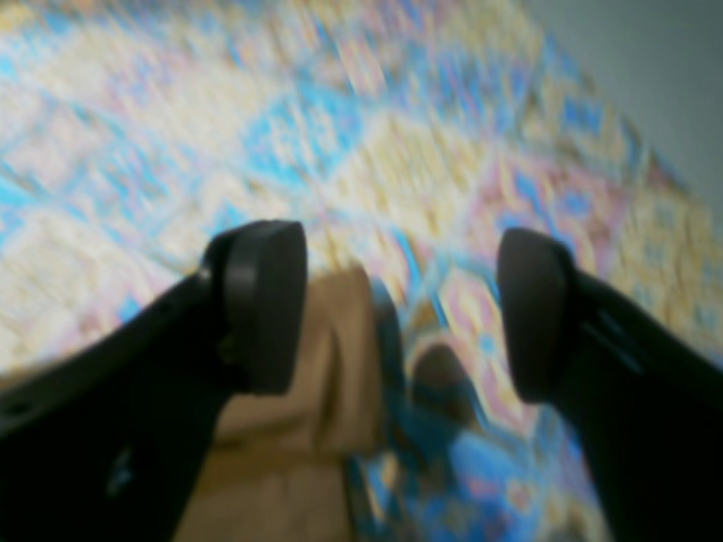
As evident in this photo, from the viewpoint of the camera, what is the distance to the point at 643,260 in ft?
0.71

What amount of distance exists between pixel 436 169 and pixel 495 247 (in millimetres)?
71

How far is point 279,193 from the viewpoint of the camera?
0.946ft

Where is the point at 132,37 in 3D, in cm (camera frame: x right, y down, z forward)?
(-22.0, -22.7, 41.6)

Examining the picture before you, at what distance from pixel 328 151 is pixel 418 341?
6.18 inches

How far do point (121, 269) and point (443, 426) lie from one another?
0.23 m

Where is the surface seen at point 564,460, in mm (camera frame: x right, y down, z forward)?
(92, 86, 179)

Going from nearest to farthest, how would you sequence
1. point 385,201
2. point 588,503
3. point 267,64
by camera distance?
point 588,503 → point 385,201 → point 267,64

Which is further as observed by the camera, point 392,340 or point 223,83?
point 223,83

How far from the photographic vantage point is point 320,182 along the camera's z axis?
0.29 m

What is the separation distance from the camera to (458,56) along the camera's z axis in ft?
1.07

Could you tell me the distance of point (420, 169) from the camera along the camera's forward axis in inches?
10.86

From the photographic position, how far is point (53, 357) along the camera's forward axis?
25.7 cm

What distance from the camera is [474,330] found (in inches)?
8.47

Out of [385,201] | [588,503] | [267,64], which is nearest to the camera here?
[588,503]

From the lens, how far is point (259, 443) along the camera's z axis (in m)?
0.20

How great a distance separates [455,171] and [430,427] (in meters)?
0.16

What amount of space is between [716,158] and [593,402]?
26.2cm

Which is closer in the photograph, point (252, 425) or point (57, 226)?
point (252, 425)

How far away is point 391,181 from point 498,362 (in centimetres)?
13.6

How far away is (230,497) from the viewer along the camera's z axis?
19.6 centimetres

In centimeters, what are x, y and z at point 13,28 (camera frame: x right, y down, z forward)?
(-36.6, -25.7, 46.1)

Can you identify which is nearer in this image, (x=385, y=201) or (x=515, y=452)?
(x=515, y=452)
